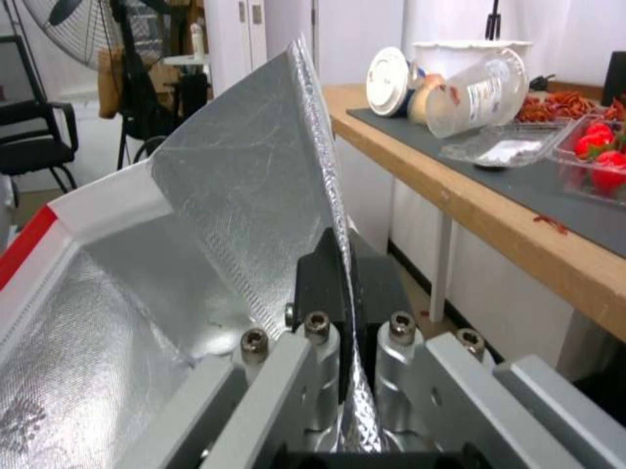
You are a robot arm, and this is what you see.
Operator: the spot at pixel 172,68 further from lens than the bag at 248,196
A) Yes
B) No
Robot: A
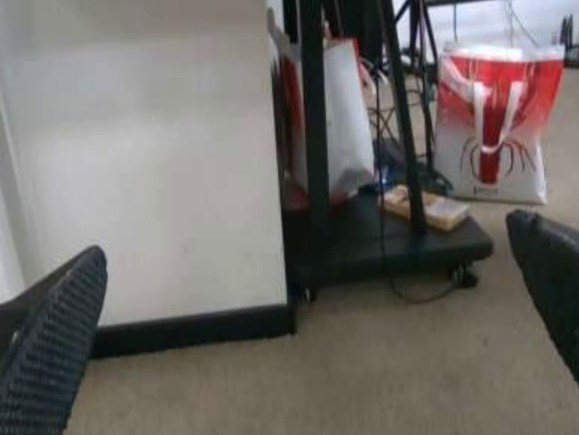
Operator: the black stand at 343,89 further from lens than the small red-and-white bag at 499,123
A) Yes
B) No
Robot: B
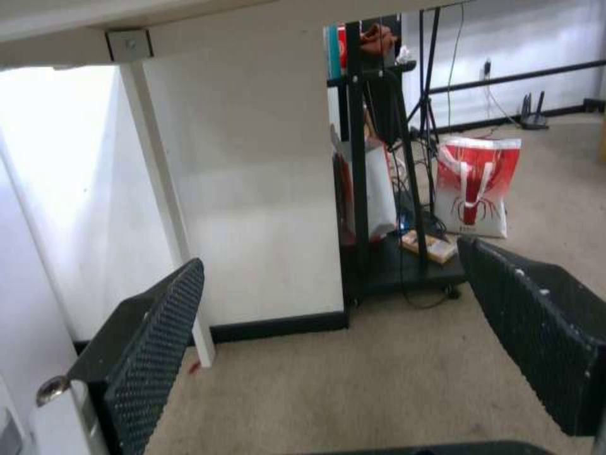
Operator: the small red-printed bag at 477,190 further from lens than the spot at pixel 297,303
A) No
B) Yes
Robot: B
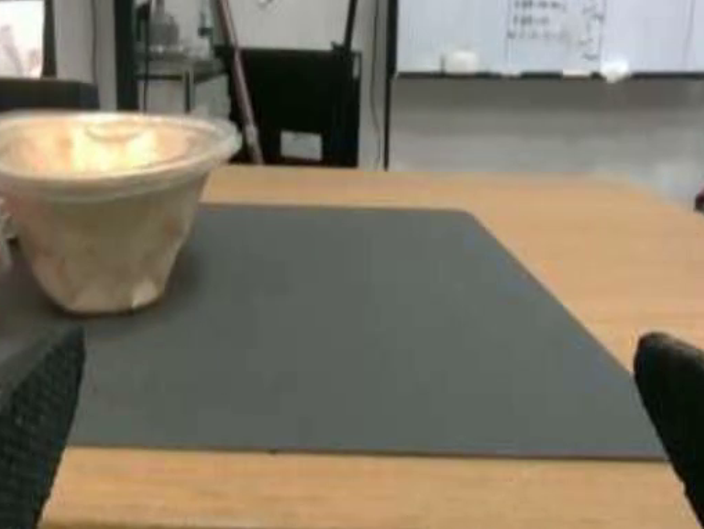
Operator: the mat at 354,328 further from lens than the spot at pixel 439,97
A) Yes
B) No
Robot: B
